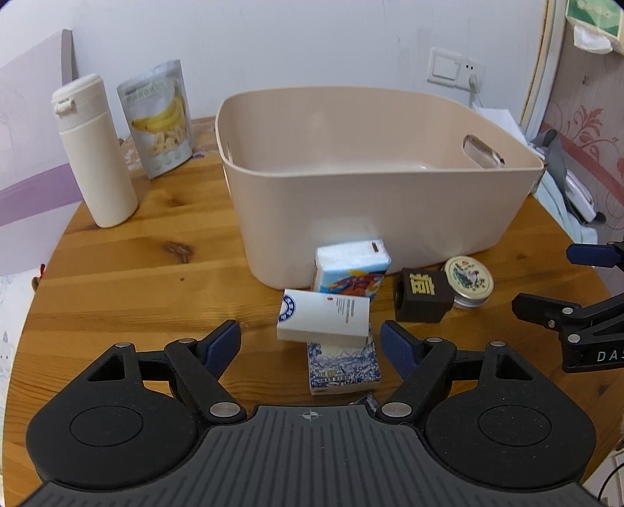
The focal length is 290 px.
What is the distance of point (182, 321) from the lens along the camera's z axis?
8.55 inches

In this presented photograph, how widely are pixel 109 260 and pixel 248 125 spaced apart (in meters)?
0.21

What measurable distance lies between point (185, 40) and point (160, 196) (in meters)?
0.35

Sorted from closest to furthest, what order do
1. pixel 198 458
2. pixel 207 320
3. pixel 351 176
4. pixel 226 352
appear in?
pixel 198 458
pixel 226 352
pixel 351 176
pixel 207 320

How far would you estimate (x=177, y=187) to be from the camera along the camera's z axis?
0.35 metres

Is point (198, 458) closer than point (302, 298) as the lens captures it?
Yes

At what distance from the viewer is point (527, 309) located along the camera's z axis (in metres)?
0.15

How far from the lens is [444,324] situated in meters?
0.22

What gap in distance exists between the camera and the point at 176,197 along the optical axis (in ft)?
1.09

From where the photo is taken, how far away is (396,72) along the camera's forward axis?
542 mm

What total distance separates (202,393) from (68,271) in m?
0.30

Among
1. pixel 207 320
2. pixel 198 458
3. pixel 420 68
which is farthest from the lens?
pixel 420 68

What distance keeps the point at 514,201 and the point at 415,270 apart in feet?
0.40

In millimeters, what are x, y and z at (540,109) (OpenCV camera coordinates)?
(695, -441, 587)

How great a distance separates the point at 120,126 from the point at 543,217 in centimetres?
83.1

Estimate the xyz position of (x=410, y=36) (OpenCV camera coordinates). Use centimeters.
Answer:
(22.0, -48.0, 47.9)

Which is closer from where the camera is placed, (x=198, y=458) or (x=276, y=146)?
(x=198, y=458)

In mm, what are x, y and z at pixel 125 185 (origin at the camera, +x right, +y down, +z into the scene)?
(-218, -81, 285)

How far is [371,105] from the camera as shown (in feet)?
1.06

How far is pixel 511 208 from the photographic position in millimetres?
225

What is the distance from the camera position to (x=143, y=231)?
0.951 feet

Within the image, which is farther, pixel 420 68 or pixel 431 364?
pixel 420 68

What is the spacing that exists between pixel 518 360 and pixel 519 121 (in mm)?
956
